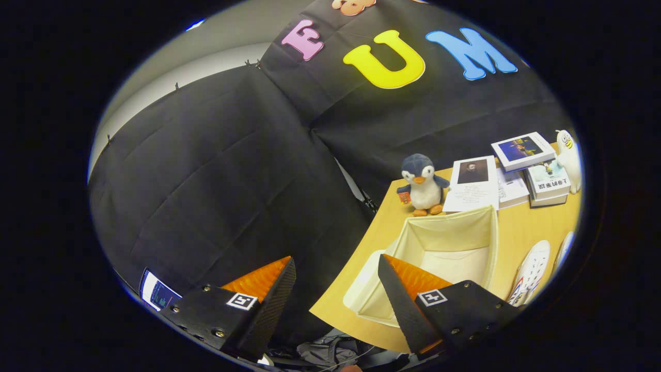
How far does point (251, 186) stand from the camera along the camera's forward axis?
0.763 m

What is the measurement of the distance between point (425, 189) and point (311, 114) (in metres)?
0.841

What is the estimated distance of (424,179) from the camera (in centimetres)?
44.2

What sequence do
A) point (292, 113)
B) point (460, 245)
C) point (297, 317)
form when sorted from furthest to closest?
point (292, 113) → point (297, 317) → point (460, 245)

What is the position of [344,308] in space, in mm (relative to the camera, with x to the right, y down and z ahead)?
(27, 410, 405)

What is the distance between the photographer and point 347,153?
40.64 inches

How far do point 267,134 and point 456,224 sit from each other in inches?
36.93

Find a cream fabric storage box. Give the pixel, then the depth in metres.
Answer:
(444, 248), 0.339 metres

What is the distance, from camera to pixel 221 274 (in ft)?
1.905

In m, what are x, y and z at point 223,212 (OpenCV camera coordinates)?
(-0.515, 0.106, 0.657)

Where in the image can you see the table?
(537,225)

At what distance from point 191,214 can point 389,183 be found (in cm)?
110.2

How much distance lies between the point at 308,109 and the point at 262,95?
1.043 ft

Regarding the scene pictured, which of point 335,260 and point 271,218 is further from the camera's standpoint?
point 335,260

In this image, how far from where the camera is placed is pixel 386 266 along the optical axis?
124 mm

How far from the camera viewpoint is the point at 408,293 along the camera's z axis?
76 mm

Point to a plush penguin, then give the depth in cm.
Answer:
(423, 184), 46.5 cm

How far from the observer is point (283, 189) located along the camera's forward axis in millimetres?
870

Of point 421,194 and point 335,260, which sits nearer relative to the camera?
point 421,194

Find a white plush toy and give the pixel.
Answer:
[568,157]

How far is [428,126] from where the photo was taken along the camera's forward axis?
2.093 feet
